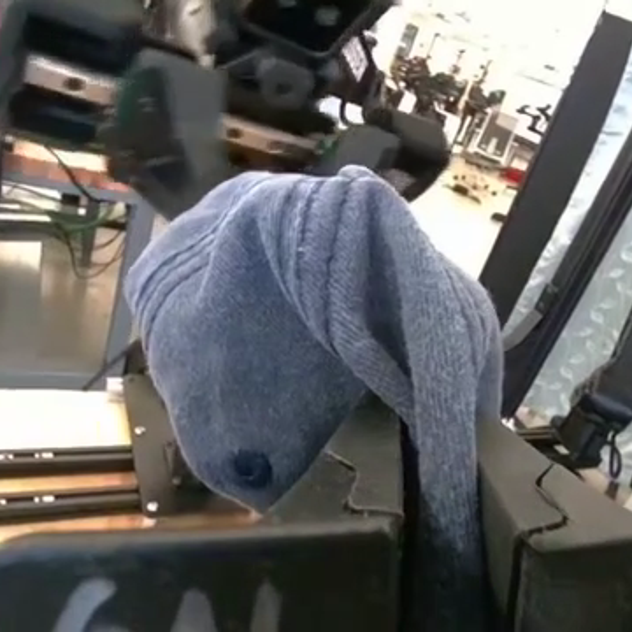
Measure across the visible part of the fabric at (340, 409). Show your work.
True size ~ 6.5 cm
Edge pixels: (239, 502), (479, 283)
Size in pixels = sqrt((479 - 239)**2 + (502 - 283)**2) = 325 px
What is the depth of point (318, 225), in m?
0.101
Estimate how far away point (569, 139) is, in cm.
247.2
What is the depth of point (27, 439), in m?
0.558
